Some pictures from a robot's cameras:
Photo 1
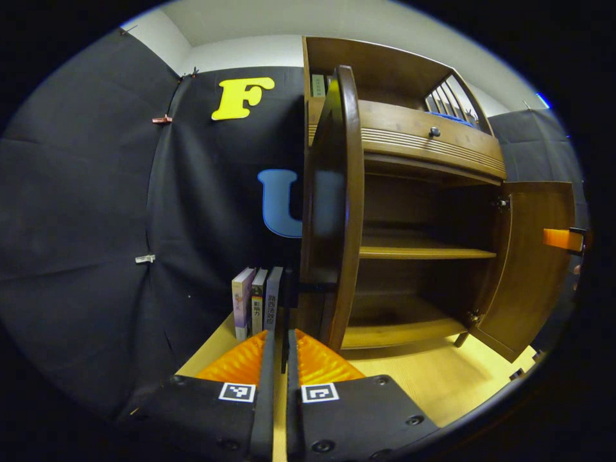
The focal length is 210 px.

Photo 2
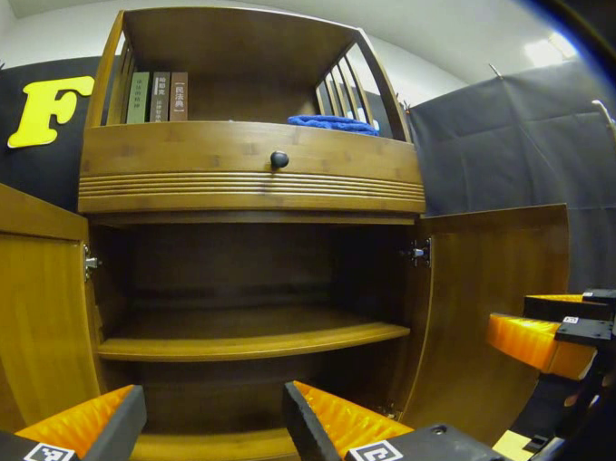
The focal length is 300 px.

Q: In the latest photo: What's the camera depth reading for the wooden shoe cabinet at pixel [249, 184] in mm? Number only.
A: 391
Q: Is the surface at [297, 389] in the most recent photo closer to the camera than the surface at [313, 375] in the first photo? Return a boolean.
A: False
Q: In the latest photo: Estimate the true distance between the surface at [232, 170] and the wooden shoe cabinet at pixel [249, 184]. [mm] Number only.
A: 34
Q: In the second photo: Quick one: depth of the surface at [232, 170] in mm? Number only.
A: 384
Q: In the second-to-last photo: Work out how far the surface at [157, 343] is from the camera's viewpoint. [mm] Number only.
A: 683
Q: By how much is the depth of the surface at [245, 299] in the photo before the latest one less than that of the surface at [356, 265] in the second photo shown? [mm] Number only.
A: 142
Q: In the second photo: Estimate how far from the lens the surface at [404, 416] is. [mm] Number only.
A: 443
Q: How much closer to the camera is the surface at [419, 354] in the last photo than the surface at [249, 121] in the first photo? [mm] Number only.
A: 315
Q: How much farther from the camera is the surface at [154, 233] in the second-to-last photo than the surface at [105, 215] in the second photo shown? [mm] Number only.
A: 405
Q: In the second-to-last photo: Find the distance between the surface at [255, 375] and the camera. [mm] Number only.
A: 72
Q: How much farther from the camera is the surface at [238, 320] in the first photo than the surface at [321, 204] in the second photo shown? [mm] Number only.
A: 134
